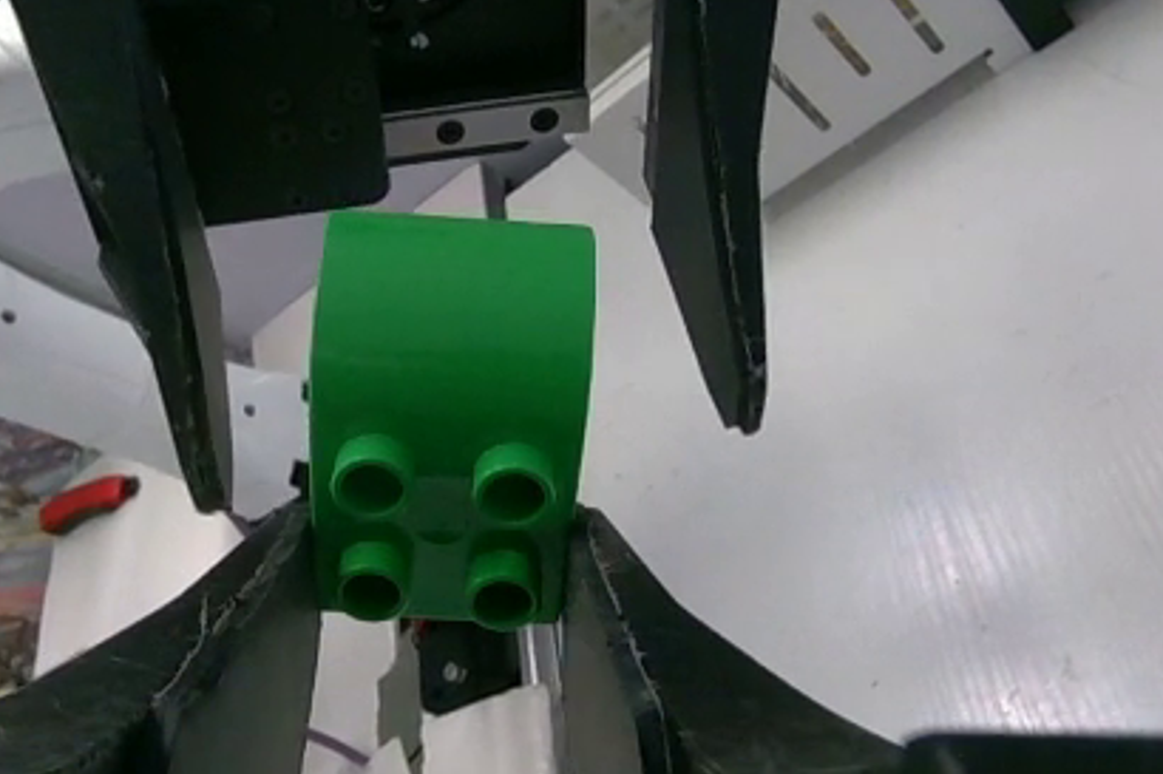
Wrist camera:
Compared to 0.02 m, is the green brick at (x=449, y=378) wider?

yes

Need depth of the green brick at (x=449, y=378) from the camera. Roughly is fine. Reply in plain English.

The range from the camera to the green brick at (x=449, y=378) is 0.13 m.

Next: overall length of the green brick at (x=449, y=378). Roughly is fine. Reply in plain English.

The span of the green brick at (x=449, y=378) along its longest direction is 0.05 m.

